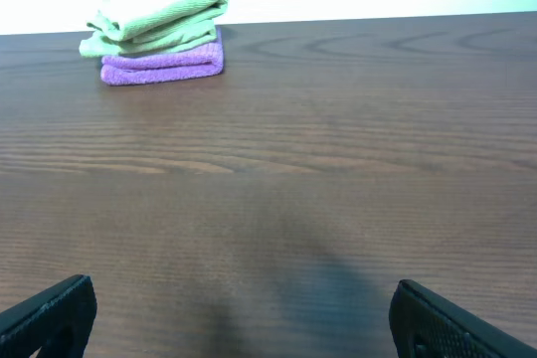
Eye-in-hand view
whats the distance gripper tips -> the lime-green cloth near column 170, row 28 389 mm.
whats the distance gripper tips -> the purple cloth near column 199, row 63 362 mm.
